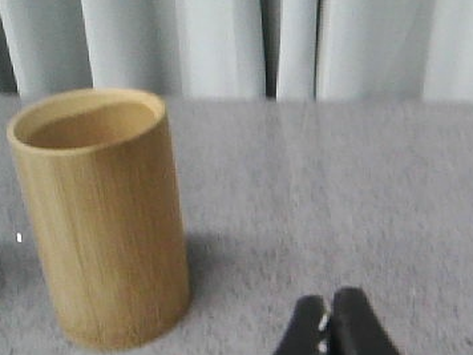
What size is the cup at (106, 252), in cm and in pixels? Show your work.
Real span ~ 14.9 cm
Edges: (81, 90), (122, 348)
Span in pixels = sqrt((122 - 81)**2 + (348 - 90)**2) = 261 px
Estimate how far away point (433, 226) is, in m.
0.486
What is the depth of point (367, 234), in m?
0.478
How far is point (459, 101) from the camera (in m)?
0.695
